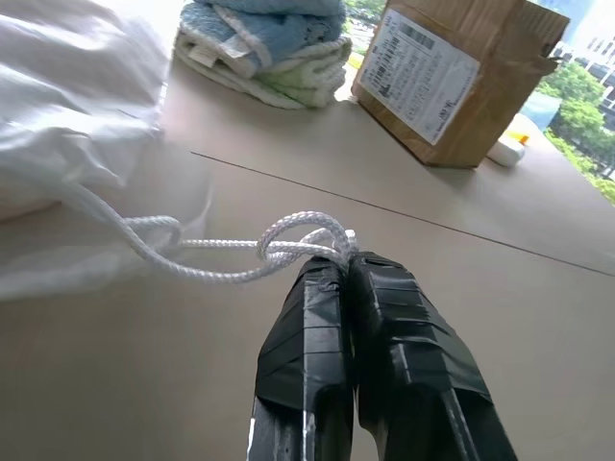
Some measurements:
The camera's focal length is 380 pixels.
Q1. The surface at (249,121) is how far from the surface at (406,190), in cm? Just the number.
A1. 13.0

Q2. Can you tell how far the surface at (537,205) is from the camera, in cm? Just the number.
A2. 35.7

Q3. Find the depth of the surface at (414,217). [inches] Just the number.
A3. 10.4

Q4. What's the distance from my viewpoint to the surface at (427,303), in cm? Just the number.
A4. 7.1

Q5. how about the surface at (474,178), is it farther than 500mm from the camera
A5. no

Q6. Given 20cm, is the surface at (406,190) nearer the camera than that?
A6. no

